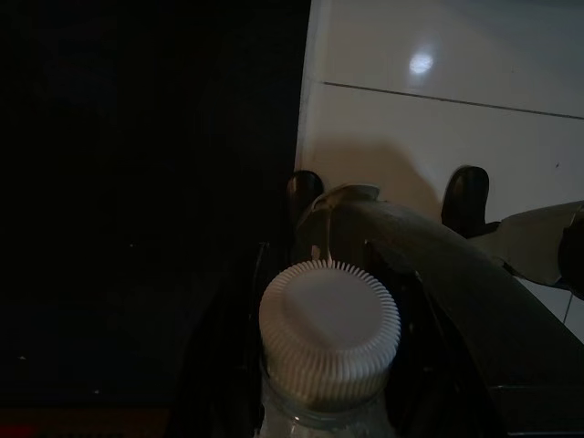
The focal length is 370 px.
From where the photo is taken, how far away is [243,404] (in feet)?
0.224

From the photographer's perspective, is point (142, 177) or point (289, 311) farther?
point (142, 177)

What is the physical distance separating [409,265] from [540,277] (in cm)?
33.7

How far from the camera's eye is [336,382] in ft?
0.214

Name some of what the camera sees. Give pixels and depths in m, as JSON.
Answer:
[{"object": "ribbed white cap", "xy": [328, 332], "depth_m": 0.069}]

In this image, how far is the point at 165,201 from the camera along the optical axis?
553mm

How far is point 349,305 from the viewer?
0.243ft

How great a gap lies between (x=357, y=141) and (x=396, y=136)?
6.1 centimetres

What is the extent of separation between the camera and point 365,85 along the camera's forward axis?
21.75 inches

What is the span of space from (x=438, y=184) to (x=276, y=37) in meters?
0.329

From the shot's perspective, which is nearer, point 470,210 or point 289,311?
point 289,311

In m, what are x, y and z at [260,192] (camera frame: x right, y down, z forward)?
(-0.052, -0.038, 0.567)

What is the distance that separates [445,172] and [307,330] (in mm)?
570

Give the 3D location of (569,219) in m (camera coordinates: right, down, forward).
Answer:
(0.242, 0.001, 0.326)

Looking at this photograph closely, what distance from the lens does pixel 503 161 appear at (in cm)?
58.2

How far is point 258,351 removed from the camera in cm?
7.1

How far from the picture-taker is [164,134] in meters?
0.535

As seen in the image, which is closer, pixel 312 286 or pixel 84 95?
pixel 312 286
